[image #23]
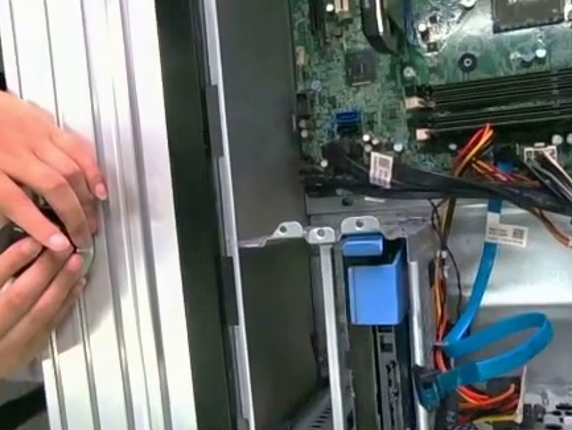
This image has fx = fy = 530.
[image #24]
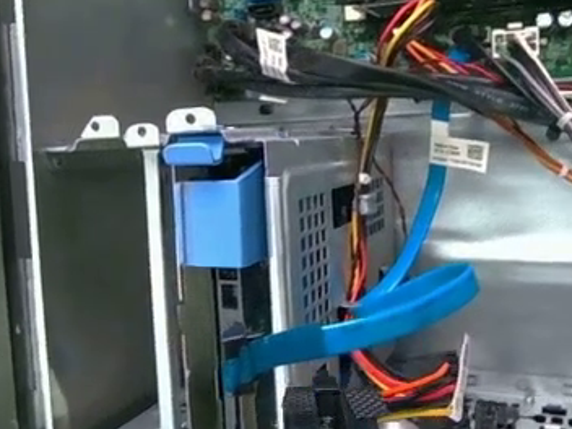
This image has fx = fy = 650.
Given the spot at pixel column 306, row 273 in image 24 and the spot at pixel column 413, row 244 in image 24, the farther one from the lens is the spot at pixel column 413, row 244 in image 24.
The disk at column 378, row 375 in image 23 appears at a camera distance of 23.4cm.
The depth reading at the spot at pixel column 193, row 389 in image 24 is 20.9cm.
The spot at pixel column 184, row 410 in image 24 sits 21.4cm from the camera.
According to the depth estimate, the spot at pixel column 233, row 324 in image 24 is 20.1cm from the camera.
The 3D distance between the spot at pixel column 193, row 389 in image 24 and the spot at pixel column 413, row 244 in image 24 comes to 10.8cm.
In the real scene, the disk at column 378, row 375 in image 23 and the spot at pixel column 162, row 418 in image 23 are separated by 30.0cm, point to point.
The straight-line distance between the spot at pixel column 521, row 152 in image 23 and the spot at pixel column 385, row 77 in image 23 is 10.5cm.
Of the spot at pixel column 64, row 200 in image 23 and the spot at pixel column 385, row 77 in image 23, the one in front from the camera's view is the spot at pixel column 385, row 77 in image 23.
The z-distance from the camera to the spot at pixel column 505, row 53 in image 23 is 32.8cm.
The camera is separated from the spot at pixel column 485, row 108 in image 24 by 23.6cm.
